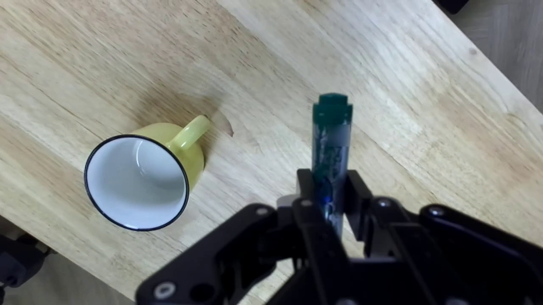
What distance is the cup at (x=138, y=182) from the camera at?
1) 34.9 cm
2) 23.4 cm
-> 1)
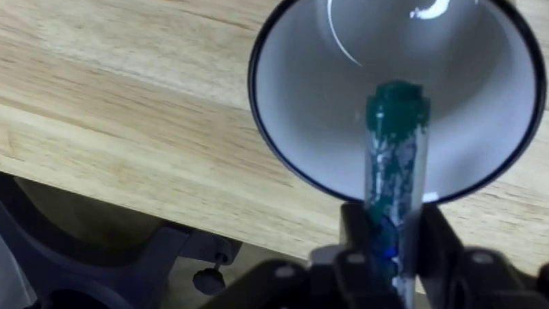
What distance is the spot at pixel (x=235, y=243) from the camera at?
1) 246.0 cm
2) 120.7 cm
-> 2)
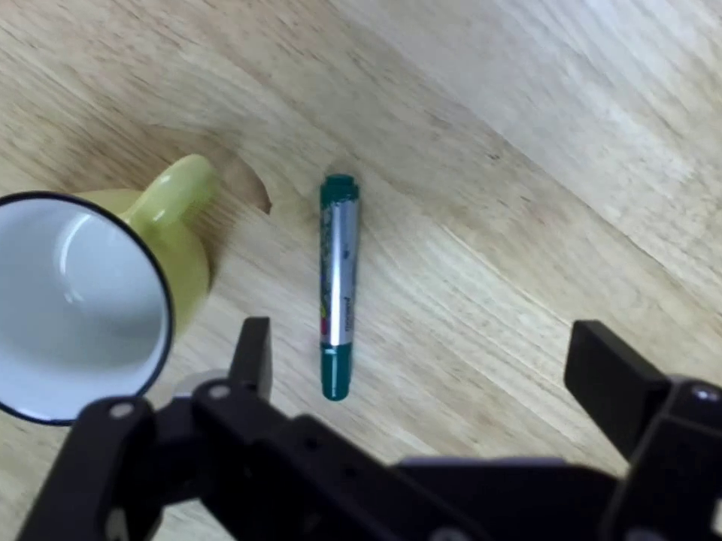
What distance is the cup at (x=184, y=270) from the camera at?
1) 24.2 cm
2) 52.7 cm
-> 1)
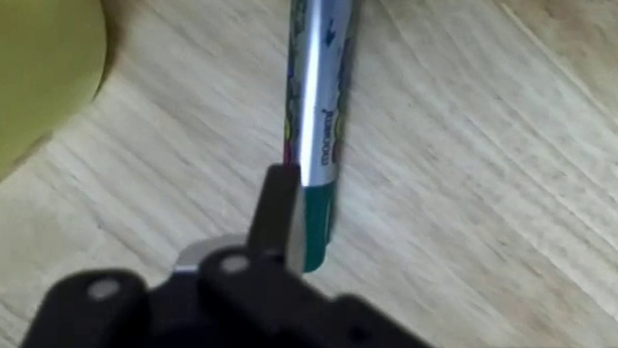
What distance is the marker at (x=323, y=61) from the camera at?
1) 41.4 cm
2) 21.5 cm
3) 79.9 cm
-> 2)
